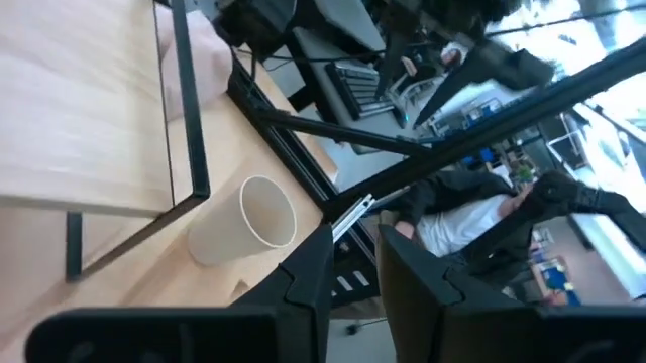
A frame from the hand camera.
Q: Determine the distance from the surface at (x=38, y=347) to the surface at (x=593, y=65). Answer in a sentence.
A: Going straight from the surface at (x=38, y=347) to the surface at (x=593, y=65) covers 0.601 m.
Q: Find the distance between the surface at (x=434, y=336) and the camera. Answer in a sentence.
A: The depth of the surface at (x=434, y=336) is 0.062 m.
Q: Between the surface at (x=443, y=216) and the surface at (x=40, y=191), which is further from where the shot was taken? Answer in a sentence.
A: In terms of distance to the camera, between the surface at (x=40, y=191) and the surface at (x=443, y=216) the larger belongs to the surface at (x=443, y=216).
Q: I need the actual distance from the surface at (x=347, y=135) to the surface at (x=443, y=216), not the on-screen one. Answer in a sentence.
A: The straight-line distance between the surface at (x=347, y=135) and the surface at (x=443, y=216) is 1.283 m.
Q: depth of the surface at (x=347, y=135)
Answer in a sentence.
A: The estimated depth of the surface at (x=347, y=135) from the camera is 0.561 m.
